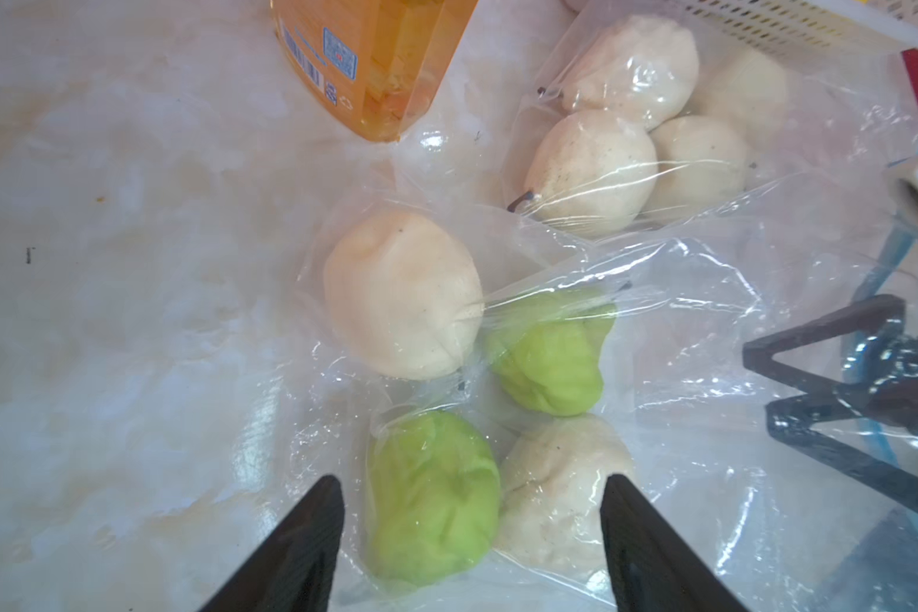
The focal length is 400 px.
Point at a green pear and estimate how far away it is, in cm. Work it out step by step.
Position in the image: (435, 497)
Endpoints: (366, 498), (500, 498)
Apparent size = 500 - 366 = 134 px
Real size: about 6.1 cm
Depth = focal length * real size / apparent size = 400 * 6.1 / 134 = 18.2 cm
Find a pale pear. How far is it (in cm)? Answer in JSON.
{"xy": [559, 485], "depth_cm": 19.1}
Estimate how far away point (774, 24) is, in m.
0.281
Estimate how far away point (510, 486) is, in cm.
19.9
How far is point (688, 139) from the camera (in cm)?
25.7
